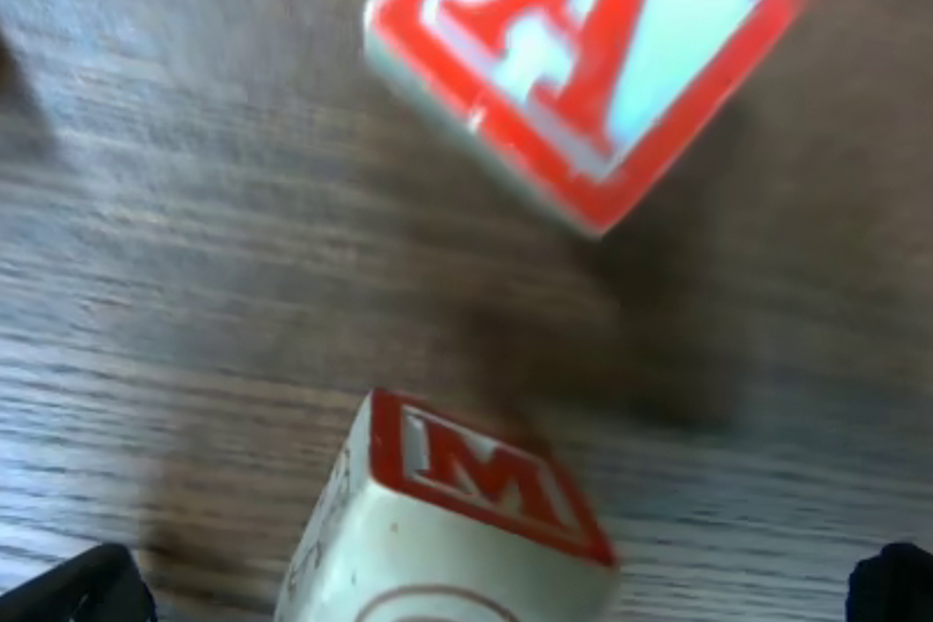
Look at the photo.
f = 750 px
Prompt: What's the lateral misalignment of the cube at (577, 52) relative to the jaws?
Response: right 0.7 centimeters

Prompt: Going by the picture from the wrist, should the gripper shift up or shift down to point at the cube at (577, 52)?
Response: up

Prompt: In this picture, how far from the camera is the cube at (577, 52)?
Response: around 6.8 centimeters

